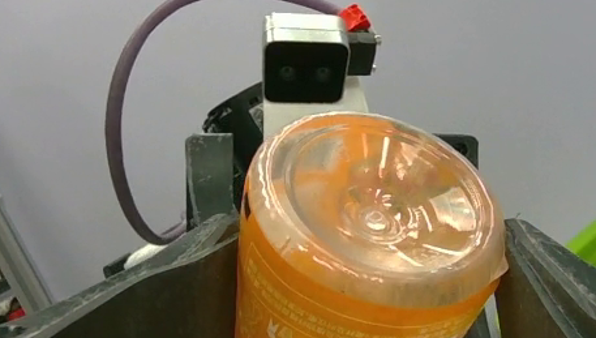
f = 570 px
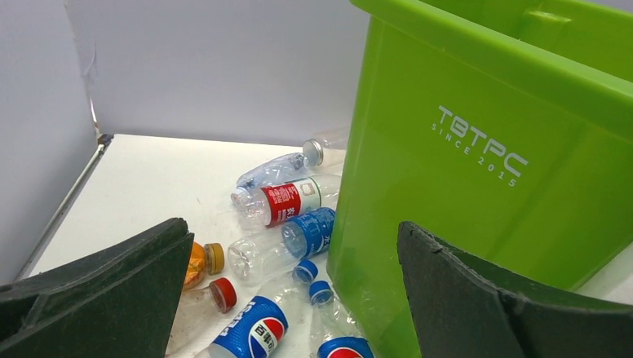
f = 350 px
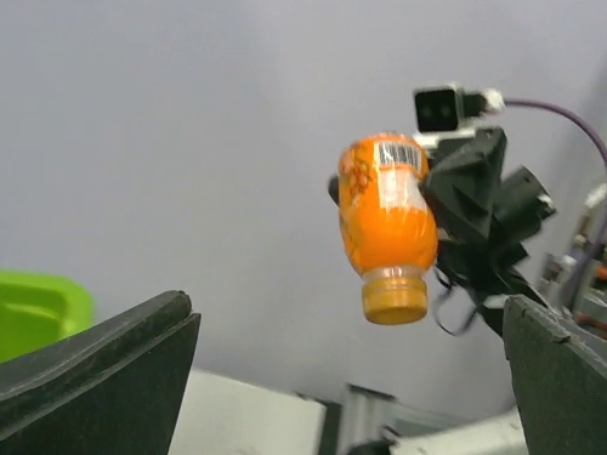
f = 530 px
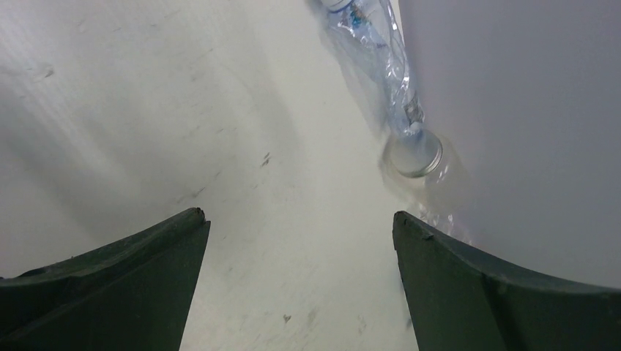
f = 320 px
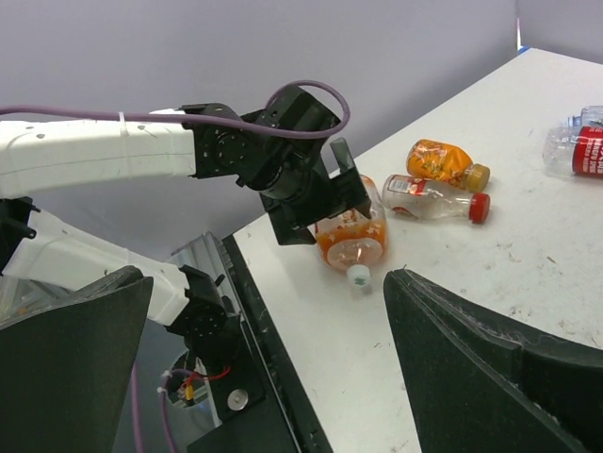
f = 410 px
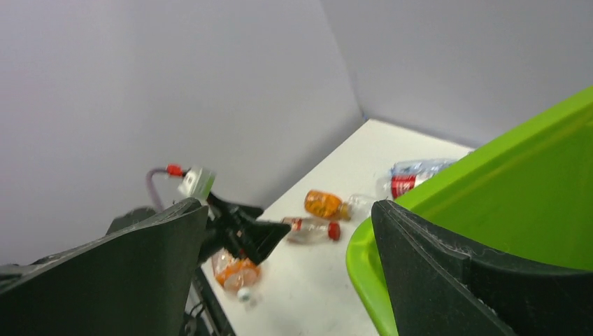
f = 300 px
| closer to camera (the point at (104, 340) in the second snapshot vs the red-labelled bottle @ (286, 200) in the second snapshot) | The point at (104, 340) in the second snapshot. |
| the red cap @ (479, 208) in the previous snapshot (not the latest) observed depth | 582 millimeters. |
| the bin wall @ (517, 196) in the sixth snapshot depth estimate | 270 millimeters. |
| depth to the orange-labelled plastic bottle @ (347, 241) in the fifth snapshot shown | 588 millimeters. |
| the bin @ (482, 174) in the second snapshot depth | 238 millimeters. |
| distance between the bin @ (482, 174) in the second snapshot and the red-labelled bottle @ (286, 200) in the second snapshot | 354 millimeters. |
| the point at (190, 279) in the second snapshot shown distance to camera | 442 millimeters. |
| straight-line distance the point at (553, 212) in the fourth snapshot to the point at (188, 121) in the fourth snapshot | 422 millimeters. |
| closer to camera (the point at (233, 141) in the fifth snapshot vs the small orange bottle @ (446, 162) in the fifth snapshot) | The point at (233, 141) in the fifth snapshot. |
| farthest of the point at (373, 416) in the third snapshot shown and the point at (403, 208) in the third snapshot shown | The point at (373, 416) in the third snapshot shown. |
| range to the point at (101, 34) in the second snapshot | 600 millimeters. |
